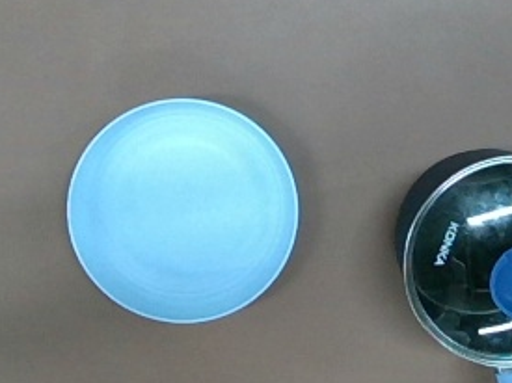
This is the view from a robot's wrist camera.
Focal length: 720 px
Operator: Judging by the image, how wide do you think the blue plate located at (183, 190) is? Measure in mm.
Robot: Maybe 200 millimetres.
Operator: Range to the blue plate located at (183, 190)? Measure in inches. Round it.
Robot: Somewhere near 25 inches.
